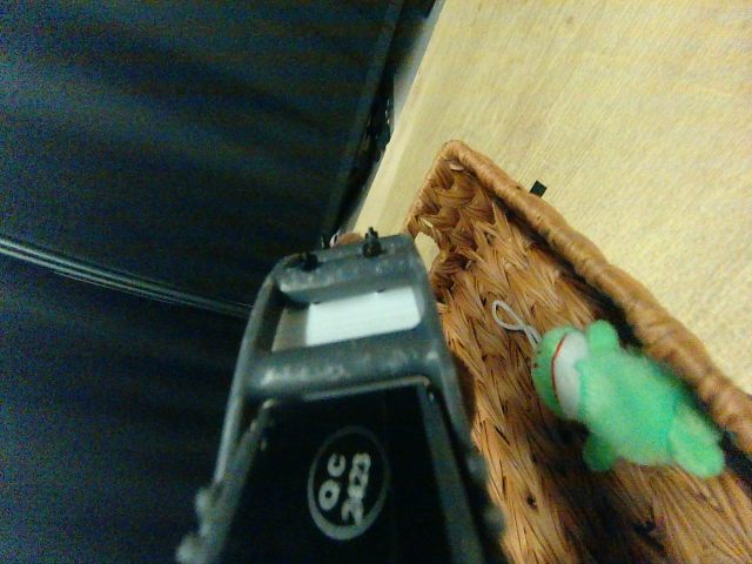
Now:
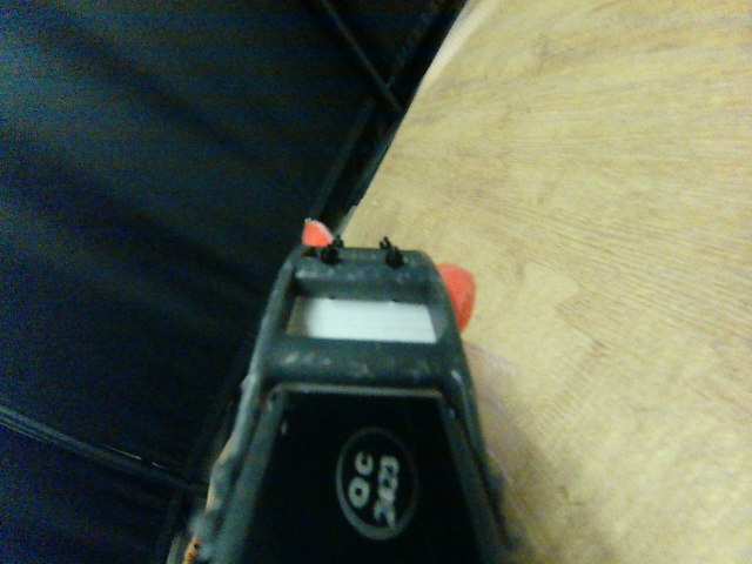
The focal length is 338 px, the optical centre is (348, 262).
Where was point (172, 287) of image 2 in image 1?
[258, 123]
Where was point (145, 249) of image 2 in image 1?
[220, 80]
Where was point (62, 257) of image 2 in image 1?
[143, 100]
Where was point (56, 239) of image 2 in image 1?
[131, 78]
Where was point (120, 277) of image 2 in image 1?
[205, 117]
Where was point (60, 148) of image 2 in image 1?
out of view
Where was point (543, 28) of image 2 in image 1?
out of view
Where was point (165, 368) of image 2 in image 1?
[271, 210]
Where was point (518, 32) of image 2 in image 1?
out of view
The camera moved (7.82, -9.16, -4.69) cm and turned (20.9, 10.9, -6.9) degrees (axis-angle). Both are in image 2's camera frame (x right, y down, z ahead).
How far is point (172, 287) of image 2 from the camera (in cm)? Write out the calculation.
Match in image 1: (258, 123)
Lens distortion: small
Without the rotation = (258, 123) rotated by (-20.9, -10.9, 6.9) degrees = (205, 236)
Parallax in y = 236 - 287 = -51 px
Pixels from centre = 236 - 262 = -26 px
Depth = (focal length · move down - pixels from centre · move ahead) / parallax = (338 · (-9.16) - (-26) · (-4.69)) / (-51) = (-3096.08 - 121.94) / (-51) = -3218.02 / (-51) = 63.1 cm
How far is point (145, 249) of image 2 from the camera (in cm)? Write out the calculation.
Match in image 1: (220, 80)
Lens distortion: small
Without the rotation = (220, 80) rotated by (-20.9, -10.9, 6.9) degrees = (177, 193)
Parallax in y = 193 - 249 = -56 px
Pixels from centre = 193 - 262 = -69 px
Depth = (focal length · move down - pixels from centre · move ahead) / parallax = (338 · (-9.16) - (-69) · (-4.69)) / (-56) = (-3096.08 - 323.61) / (-56) = -3419.69 / (-56) = 61.1 cm
